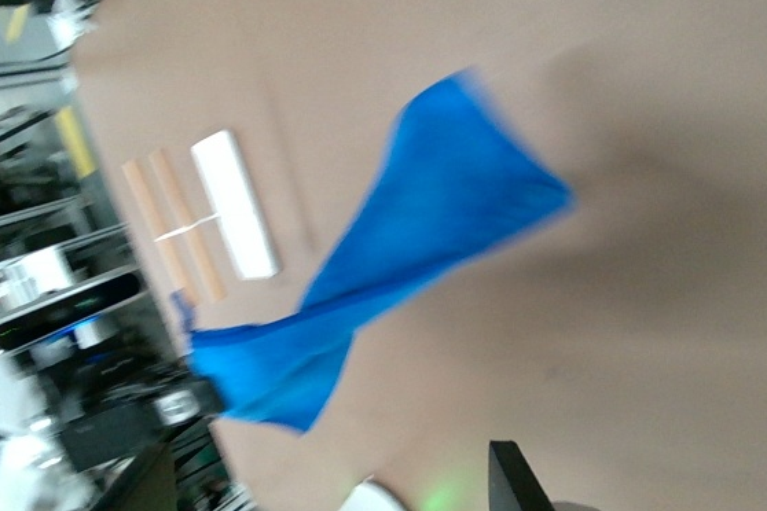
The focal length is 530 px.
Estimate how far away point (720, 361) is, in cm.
42.8
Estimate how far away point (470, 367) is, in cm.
63.9
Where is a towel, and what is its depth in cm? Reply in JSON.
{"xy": [391, 256], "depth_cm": 35.8}
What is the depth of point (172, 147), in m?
0.990
